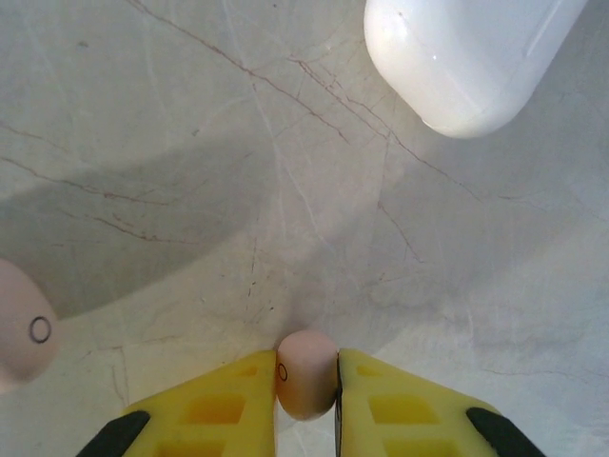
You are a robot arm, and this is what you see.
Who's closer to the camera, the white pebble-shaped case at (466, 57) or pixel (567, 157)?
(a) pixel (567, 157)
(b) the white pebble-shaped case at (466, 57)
(b)
